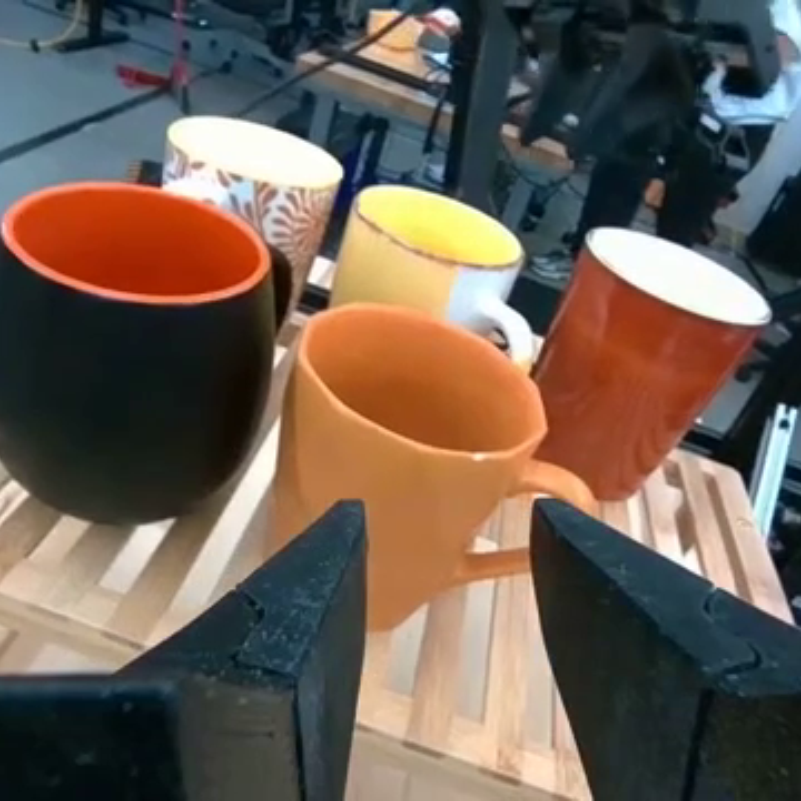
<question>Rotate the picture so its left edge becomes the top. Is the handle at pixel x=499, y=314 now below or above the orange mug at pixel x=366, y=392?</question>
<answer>below</answer>
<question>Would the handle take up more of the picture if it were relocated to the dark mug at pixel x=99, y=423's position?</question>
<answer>yes</answer>
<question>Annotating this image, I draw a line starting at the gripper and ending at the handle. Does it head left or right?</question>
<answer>right</answer>
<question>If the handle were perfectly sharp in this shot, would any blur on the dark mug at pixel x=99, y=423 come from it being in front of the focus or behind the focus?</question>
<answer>in front of the focus</answer>
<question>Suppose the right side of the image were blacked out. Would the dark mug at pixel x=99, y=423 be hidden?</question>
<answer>no</answer>
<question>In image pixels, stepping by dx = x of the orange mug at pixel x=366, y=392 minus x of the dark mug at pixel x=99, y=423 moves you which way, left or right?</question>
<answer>right</answer>
